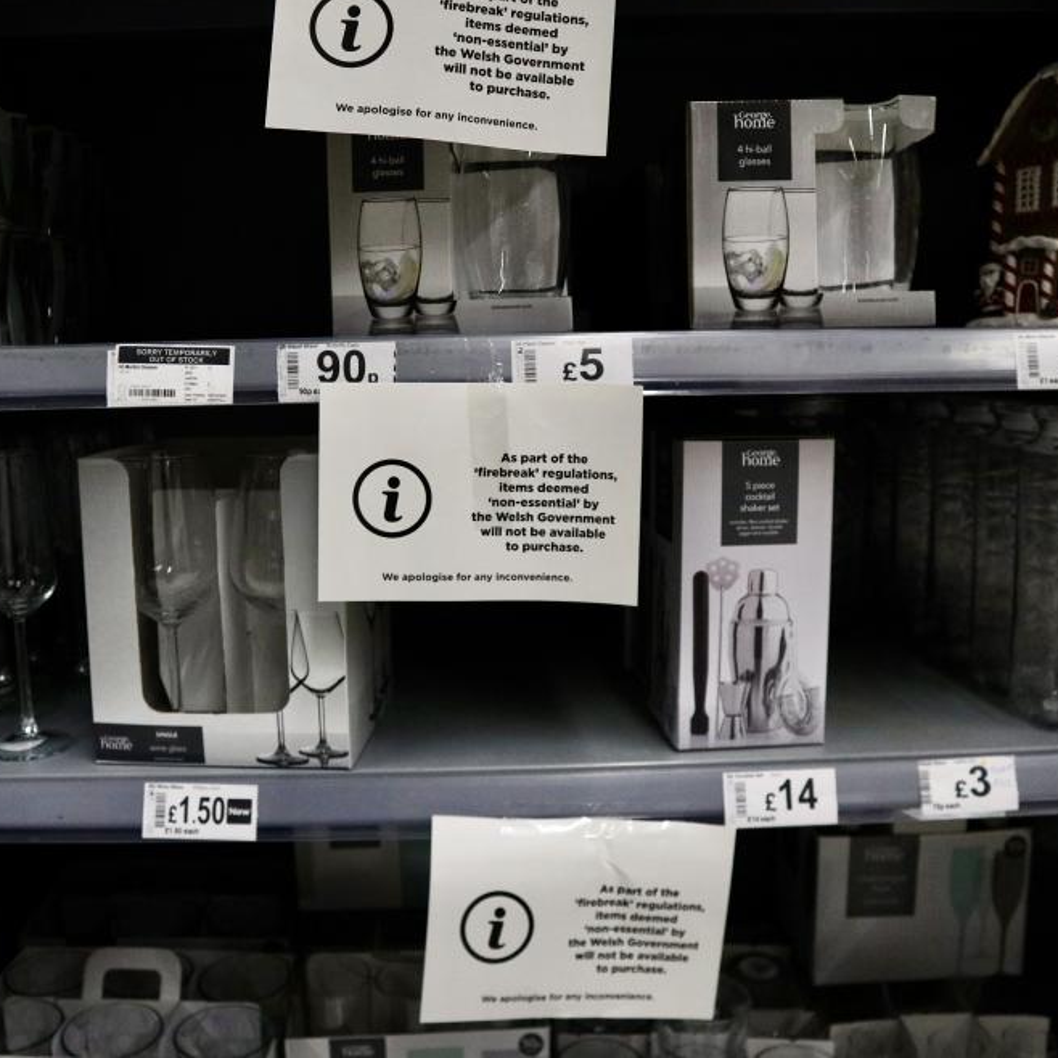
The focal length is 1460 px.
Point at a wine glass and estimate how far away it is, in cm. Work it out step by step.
Position in the image: (18, 574)
Edge pixels: (8, 449), (28, 758)
Size in the image = √((28 - 8)² + (758 - 449)²) = 310 px
Real size ≈ 21.7 cm
Distance = focal length · real size / size in the image = 1460 · 21.7 / 310 = 102.2 cm
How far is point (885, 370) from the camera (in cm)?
91.5
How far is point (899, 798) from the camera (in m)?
0.957
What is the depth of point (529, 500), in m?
0.937
